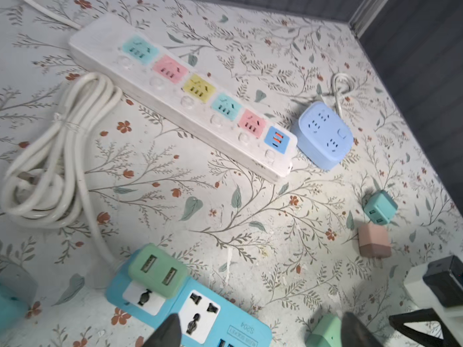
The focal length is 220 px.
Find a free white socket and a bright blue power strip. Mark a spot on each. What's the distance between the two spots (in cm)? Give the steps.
Free white socket: at (190, 309), depth: about 21.0 cm
Bright blue power strip: at (234, 346), depth: about 21.4 cm
Gap in the image plane: about 5.4 cm
Depth gap = 21.4 - 21.0 = 0.4 cm
Distance = sqrt(gap in the image plane^2 + depth gap^2) = sqrt(5.4^2 + 0.4^2) = 5.4 cm
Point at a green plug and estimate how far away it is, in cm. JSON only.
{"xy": [325, 339], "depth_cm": 25.2}
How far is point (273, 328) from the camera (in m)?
0.262
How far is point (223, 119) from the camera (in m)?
0.302
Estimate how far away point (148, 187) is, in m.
0.263
